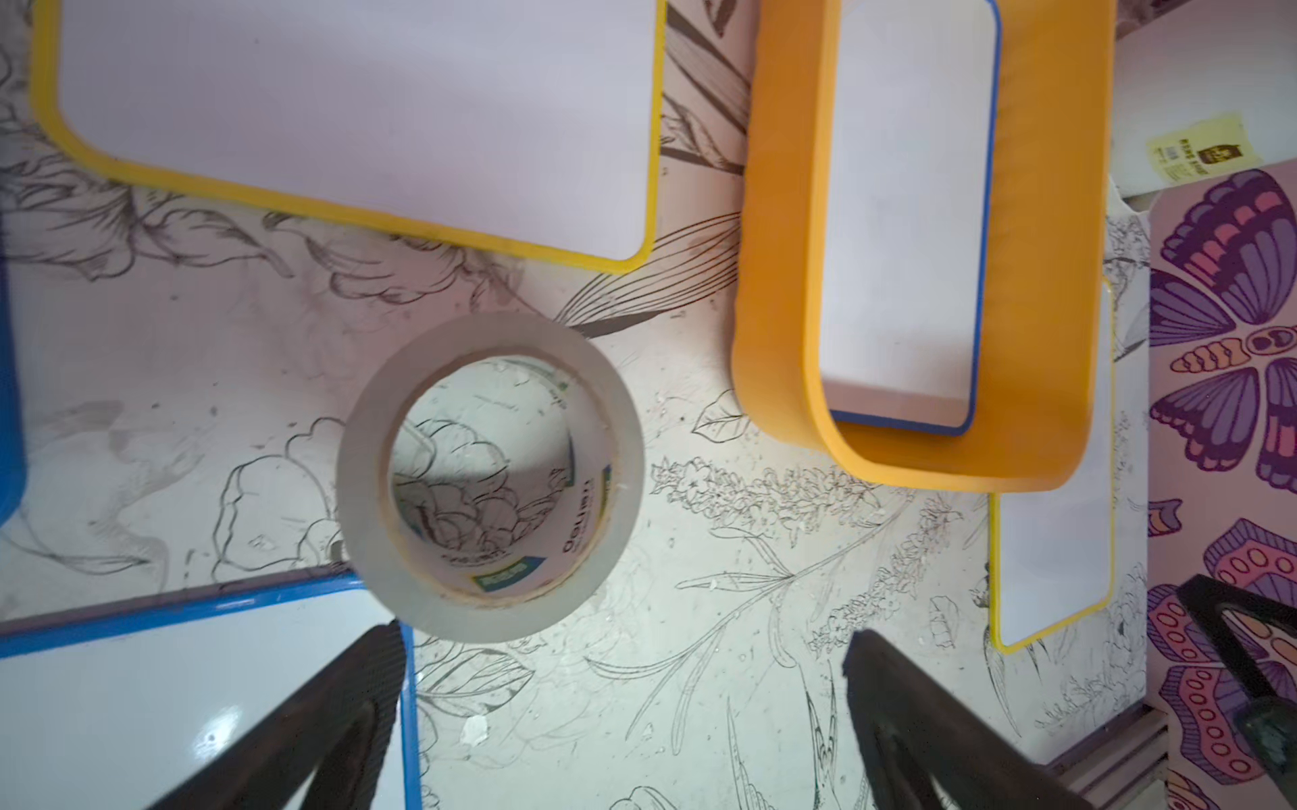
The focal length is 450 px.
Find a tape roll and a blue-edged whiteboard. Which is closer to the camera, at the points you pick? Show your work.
Tape roll: at (479, 558), depth ≈ 18.8 cm
Blue-edged whiteboard: at (132, 693), depth ≈ 14.8 cm
Compare the depths: 14.8 < 18.8
Closer to the camera: blue-edged whiteboard
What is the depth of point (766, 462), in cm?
26.5
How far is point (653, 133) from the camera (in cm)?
22.7
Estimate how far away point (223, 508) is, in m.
0.158
